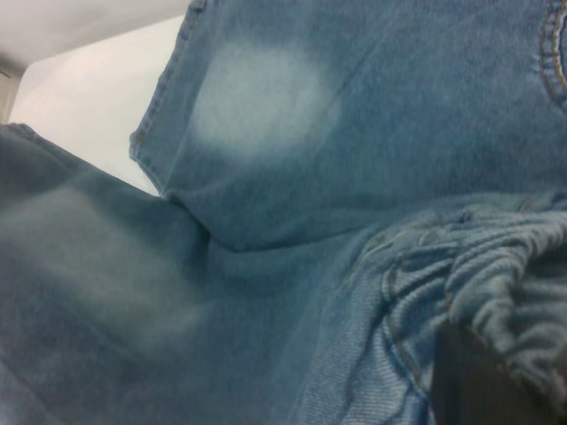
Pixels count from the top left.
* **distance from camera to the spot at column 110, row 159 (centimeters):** 63
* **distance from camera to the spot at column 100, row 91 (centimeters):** 69
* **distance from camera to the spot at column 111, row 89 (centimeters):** 67
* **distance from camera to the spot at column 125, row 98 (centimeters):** 64
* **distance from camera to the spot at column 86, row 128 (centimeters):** 69
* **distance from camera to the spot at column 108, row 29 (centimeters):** 76
